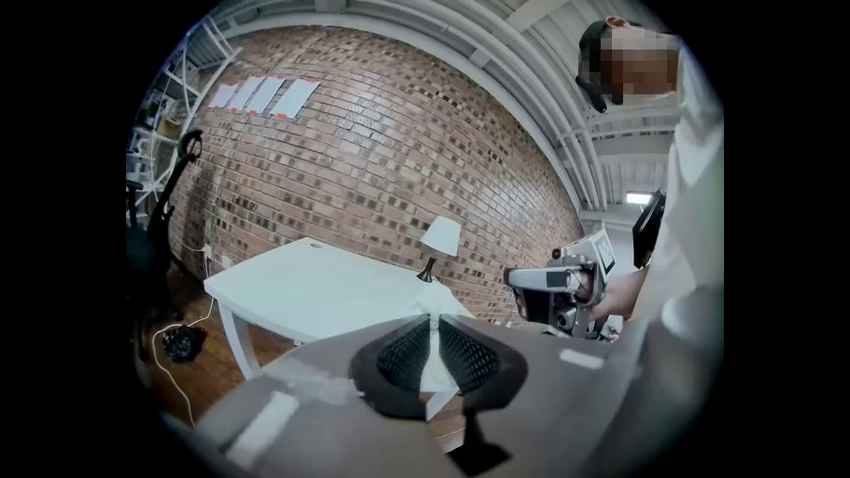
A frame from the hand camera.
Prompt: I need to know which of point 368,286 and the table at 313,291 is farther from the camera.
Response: point 368,286

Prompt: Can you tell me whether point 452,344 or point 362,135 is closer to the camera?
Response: point 452,344

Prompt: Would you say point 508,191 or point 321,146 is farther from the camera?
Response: point 508,191

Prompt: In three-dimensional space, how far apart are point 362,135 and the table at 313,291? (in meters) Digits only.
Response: 0.813

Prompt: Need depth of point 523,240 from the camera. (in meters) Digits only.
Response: 1.229

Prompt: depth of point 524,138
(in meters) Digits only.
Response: 1.038

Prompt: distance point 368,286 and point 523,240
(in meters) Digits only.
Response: 1.375

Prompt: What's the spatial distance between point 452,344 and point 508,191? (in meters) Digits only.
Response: 1.269

